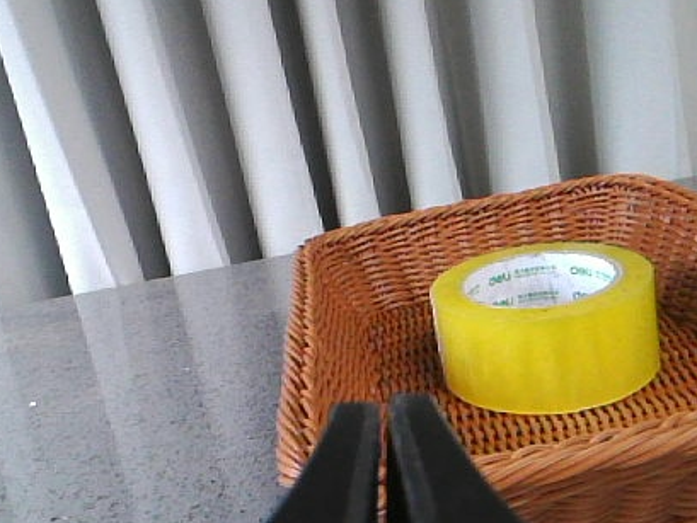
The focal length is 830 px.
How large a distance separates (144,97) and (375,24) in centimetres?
21.6

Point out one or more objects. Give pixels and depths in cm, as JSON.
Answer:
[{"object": "tape", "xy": [544, 327], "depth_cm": 37.5}]

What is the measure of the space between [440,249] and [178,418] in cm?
20.1

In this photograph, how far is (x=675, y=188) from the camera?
0.514 meters

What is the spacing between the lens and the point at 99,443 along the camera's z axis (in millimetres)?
483

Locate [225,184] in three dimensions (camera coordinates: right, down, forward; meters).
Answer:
(-0.115, -0.073, 0.795)

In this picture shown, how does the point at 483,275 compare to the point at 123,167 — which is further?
the point at 123,167

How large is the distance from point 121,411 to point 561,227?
306 millimetres

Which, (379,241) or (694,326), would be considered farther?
(379,241)

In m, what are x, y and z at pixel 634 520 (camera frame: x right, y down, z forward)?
(0.099, 0.089, 0.287)

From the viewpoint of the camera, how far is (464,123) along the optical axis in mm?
787

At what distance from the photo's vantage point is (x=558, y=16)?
0.758 meters

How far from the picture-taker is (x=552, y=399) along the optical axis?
38.5cm

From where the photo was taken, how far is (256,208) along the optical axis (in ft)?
2.609

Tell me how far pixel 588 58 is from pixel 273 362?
1.410 feet

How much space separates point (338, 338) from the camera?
0.453m

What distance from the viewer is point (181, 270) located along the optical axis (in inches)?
31.43

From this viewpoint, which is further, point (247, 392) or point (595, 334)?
point (247, 392)
